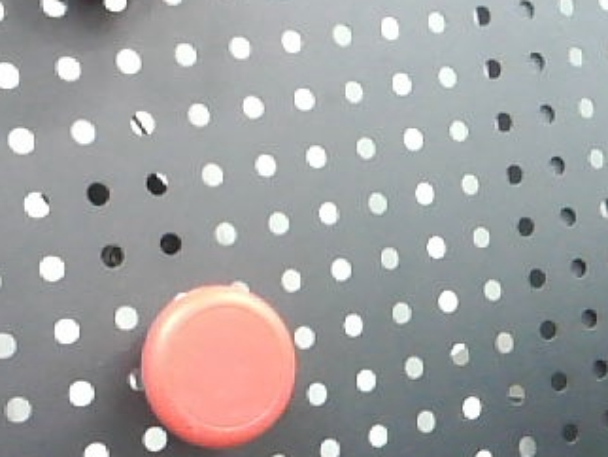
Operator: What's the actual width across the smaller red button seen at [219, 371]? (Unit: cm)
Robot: Approximately 3.9 centimeters.
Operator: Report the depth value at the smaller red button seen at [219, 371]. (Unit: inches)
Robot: Approximately 8.7 inches.
